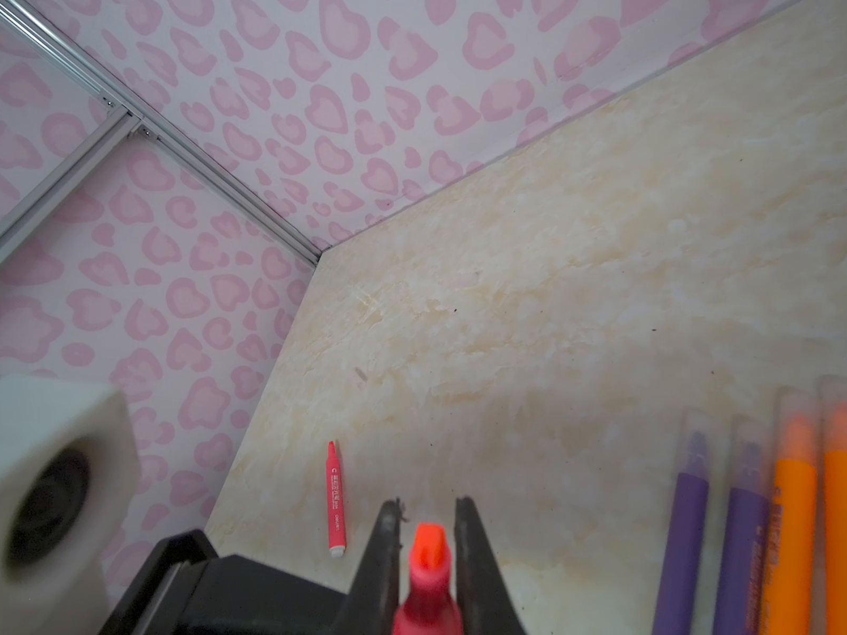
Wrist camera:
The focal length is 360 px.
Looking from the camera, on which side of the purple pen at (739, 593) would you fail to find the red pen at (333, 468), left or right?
right
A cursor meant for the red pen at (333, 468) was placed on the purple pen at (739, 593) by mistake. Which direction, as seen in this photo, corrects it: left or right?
left
